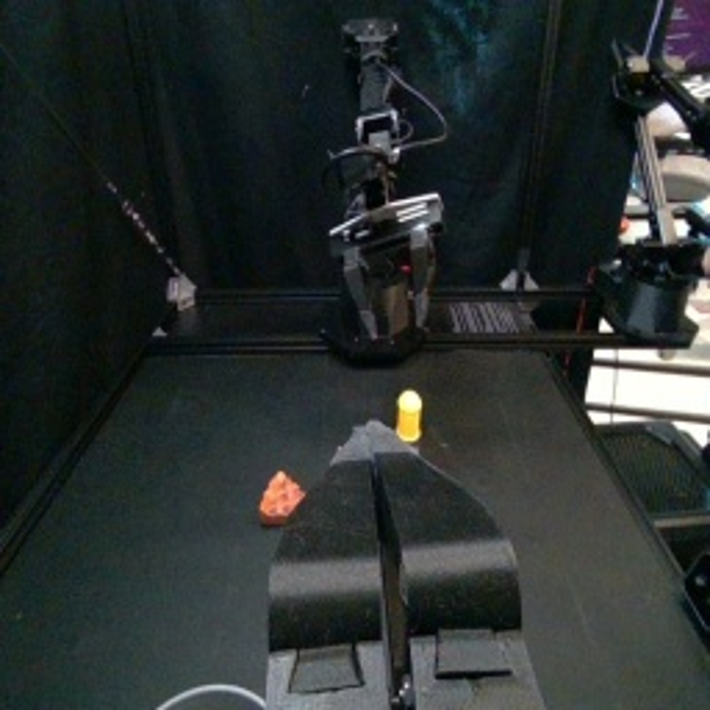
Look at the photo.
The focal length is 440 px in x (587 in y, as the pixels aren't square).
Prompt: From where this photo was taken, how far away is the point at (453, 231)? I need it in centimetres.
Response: The depth is 101.2 centimetres.

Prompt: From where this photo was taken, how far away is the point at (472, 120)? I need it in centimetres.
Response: The depth is 93.2 centimetres.

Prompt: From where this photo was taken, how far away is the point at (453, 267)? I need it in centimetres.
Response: The depth is 104.0 centimetres.

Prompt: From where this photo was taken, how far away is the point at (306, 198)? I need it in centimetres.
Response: The depth is 98.9 centimetres.

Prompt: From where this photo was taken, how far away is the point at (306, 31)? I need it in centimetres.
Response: The depth is 87.9 centimetres.

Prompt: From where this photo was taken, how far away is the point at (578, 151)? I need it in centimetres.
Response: The depth is 95.2 centimetres.

